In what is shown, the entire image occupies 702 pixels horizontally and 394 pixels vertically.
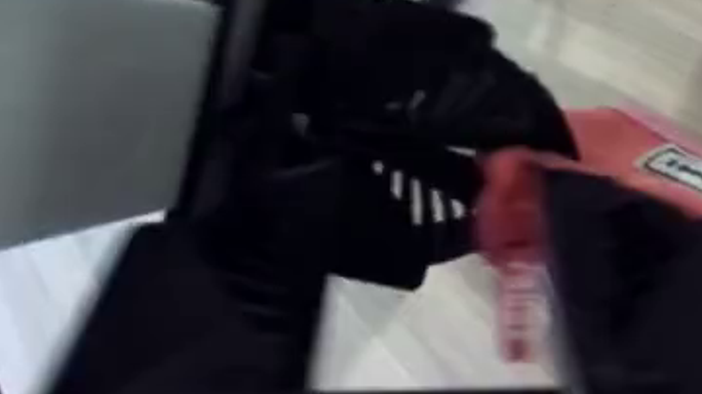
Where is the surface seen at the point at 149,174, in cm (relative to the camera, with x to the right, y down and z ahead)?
(-4.8, -0.6, 18.1)

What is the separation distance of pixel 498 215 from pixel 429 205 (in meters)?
0.031

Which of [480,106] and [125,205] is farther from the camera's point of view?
[480,106]

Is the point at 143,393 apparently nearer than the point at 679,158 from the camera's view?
Yes

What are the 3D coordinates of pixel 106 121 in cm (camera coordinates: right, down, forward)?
(-5.3, -1.7, 16.2)

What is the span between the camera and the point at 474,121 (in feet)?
0.712

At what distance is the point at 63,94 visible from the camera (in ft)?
0.487

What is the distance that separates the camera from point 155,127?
176mm

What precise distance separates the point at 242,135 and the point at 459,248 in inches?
3.29

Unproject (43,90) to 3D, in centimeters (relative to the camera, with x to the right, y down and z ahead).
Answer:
(-5.8, -2.1, 14.4)

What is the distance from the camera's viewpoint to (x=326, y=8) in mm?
196

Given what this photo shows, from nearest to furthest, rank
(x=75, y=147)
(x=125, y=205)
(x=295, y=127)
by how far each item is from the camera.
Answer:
(x=75, y=147) < (x=125, y=205) < (x=295, y=127)

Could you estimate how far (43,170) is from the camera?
0.497 ft

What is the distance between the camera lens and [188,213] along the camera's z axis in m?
0.200

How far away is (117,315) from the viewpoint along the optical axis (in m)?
0.132

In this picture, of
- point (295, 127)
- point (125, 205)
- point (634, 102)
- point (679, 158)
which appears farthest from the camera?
point (634, 102)

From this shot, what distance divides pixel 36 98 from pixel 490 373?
0.233 m

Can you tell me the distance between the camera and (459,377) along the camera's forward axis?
328 mm

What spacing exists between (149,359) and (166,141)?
75 mm

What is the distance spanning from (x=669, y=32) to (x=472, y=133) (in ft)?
0.411

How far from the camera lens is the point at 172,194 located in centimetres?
19.2

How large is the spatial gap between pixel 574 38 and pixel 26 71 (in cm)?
24.4

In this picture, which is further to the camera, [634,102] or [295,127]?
[634,102]
